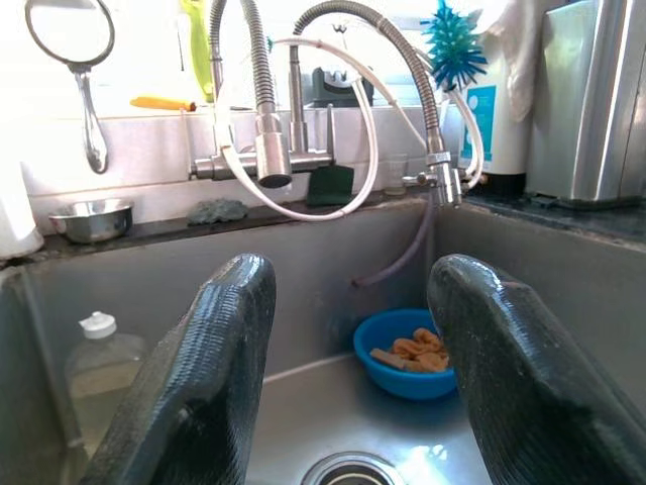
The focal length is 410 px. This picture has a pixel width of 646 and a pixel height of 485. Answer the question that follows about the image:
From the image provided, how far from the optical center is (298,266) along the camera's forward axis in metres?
0.533

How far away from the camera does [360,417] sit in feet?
1.626

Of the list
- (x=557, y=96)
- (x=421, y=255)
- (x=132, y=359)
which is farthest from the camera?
(x=421, y=255)

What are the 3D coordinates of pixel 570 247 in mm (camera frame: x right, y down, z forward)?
(257, 9, 423)

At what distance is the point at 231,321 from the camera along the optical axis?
6.7 centimetres

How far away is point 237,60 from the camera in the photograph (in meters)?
0.476

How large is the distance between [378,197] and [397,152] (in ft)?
0.246

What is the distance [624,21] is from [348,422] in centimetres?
53.5

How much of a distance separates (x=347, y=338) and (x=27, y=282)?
395 millimetres

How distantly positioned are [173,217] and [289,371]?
0.849 feet

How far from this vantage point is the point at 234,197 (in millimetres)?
523

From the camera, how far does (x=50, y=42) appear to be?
426 mm

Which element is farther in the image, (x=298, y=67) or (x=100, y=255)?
(x=298, y=67)

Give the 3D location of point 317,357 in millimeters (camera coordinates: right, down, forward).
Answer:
(-10, 170, 584)

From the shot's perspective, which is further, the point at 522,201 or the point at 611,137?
the point at 522,201

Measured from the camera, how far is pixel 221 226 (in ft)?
1.584

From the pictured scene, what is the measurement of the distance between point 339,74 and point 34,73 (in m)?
0.373

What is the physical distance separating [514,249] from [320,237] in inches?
9.37

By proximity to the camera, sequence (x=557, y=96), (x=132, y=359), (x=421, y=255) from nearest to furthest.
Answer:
(x=132, y=359) → (x=557, y=96) → (x=421, y=255)

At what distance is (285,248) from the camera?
518 millimetres

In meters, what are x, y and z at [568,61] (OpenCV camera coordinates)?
(0.282, -0.203, 0.467)

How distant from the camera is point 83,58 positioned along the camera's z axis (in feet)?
1.444

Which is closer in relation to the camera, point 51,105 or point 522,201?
point 51,105
